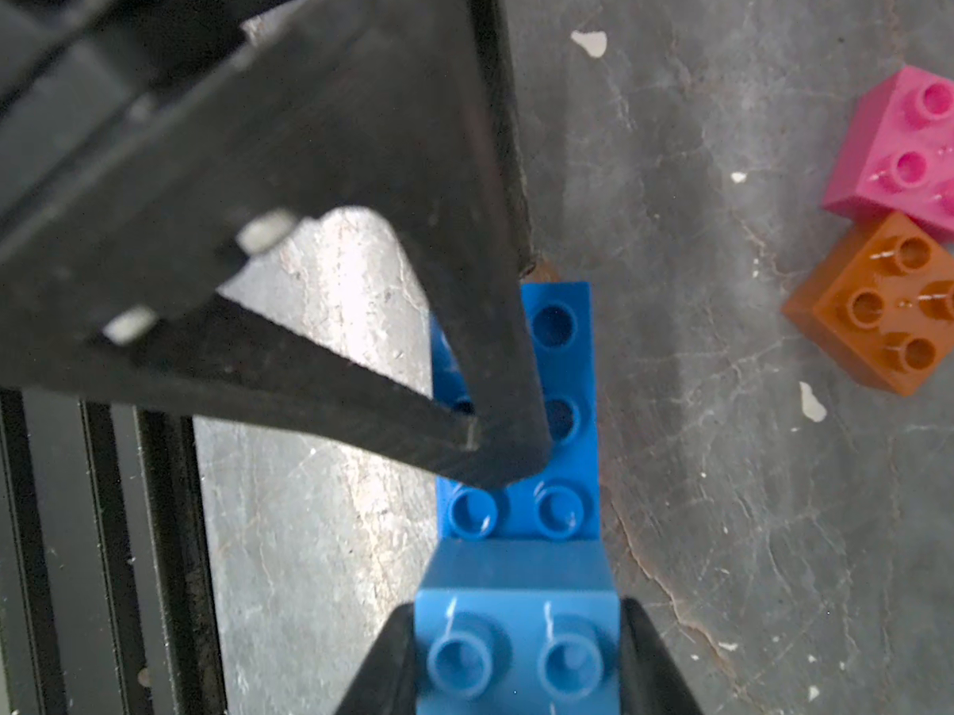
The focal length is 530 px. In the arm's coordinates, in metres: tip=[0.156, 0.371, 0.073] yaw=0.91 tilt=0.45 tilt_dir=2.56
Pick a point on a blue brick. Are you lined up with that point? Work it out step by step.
Blue brick: at (514, 682)
Spot straight below the gripper: (517, 629)
Error right in the picture ≈ -0.001 m
Error up in the picture ≈ 0.001 m
Picture right, in the arm's axes = (cos(yaw), sin(yaw)) = (cos(0.91), sin(0.91)) = (0.614, 0.790)
Picture up, in the arm's axes = (-sin(yaw), cos(yaw)) = (-0.790, 0.614)
Move = error right × picture right + error up × picture up = -0.001 × (0.614, 0.790) + 0.001 × (-0.790, 0.614) = (-0.001, 0.000) m
Target = tip + move = (0.156, 0.371) + (-0.001, 0.000) = (0.155, 0.371) m
Length of the move = √((-0.001)² + 0.000²) = 0.001 m
Lined up (within 0.02 m)? 0.001 < 0.02, so yes
